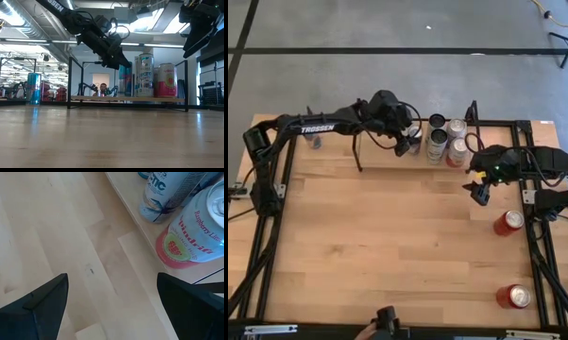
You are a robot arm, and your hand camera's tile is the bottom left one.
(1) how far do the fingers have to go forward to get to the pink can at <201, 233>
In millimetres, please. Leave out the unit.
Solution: 36
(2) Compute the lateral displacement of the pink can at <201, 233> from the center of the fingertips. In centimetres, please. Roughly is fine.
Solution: right 8
